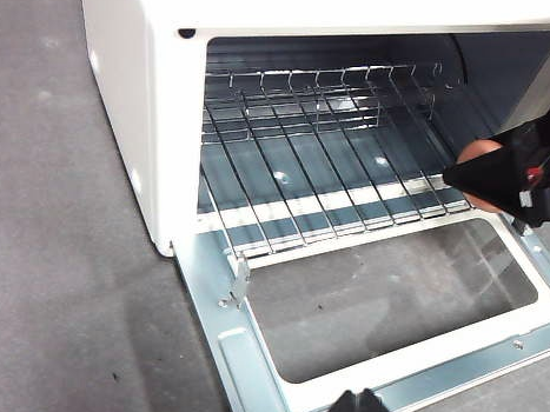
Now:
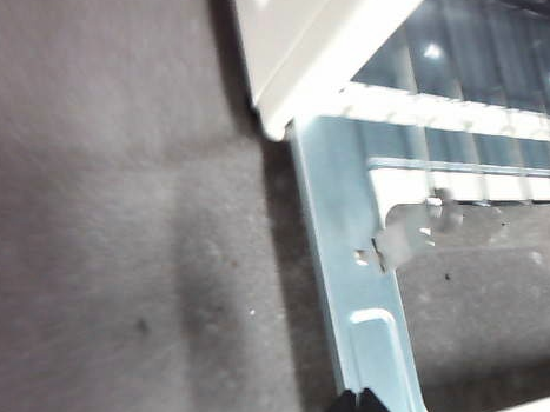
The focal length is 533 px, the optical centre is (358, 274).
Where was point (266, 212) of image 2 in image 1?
[183, 299]
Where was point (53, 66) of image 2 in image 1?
[49, 257]
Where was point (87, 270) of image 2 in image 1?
[80, 354]
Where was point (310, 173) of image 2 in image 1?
[186, 267]
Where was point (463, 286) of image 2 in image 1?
[334, 310]
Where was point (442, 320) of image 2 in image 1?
[320, 334]
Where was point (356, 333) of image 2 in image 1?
[224, 344]
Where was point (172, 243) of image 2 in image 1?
[127, 329]
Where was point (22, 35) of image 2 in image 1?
[31, 247]
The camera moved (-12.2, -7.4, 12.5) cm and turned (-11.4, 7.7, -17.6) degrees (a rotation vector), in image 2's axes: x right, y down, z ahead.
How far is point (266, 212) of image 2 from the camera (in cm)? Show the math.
In image 1: (183, 299)
Lens distortion: small
Without the rotation = (183, 299) rotated by (11.4, -7.7, 17.6) degrees = (113, 122)
Parallax in x = 113 - 266 = -153 px
Pixels from centre = 113 - 358 = -245 px
Depth = (focal length × move right - pixels from centre × move ahead) / parallax = (533 × (-12.2) - (-245) × 12.5) / (-153) = (-6502.6 - (-3062.5)) / (-153) = -3440.1 / (-153) = 22.5 cm
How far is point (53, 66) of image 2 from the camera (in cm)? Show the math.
In image 1: (49, 257)
Lens distortion: small
Without the rotation = (49, 257) rotated by (11.4, -7.7, 17.6) degrees = (-32, 24)
Parallax in x = -32 - 53 = -85 px
Pixels from centre = -32 - 358 = -390 px
Depth = (focal length × move right - pixels from centre × move ahead) / parallax = (533 × (-12.2) - (-390) × 12.5) / (-85) = (-6502.6 - (-4875)) / (-85) = -1627.6 / (-85) = 19.1 cm
